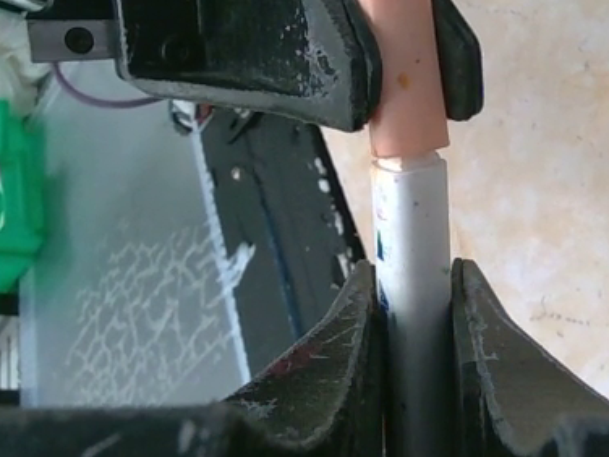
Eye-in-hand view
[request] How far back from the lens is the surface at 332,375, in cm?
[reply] About 8.8 cm.
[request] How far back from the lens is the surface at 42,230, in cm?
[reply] About 86.1 cm.
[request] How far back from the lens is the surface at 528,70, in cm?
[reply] About 34.2 cm.
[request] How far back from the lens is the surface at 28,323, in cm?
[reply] About 84.8 cm.
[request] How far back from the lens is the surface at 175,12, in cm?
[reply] About 15.8 cm.
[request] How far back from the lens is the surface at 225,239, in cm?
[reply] About 54.3 cm.
